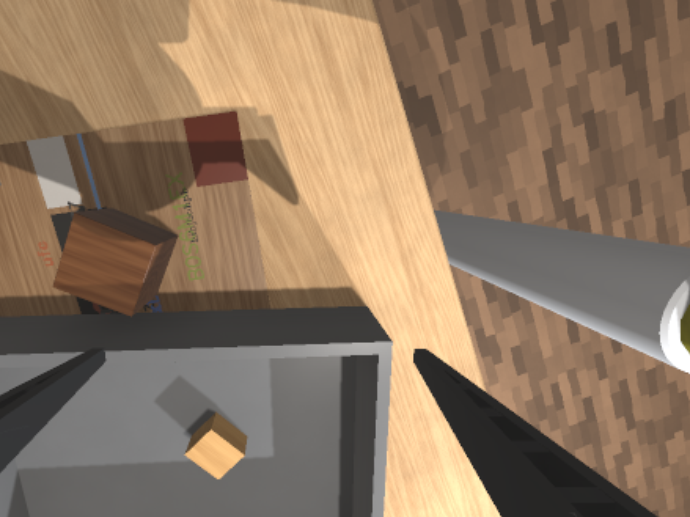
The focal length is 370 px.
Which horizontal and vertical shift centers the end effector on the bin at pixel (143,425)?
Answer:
105 mm left, 123 mm down
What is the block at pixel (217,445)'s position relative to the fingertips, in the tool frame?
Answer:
46 mm left, 127 mm down, 120 mm forward
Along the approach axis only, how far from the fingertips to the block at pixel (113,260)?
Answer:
about 96 mm
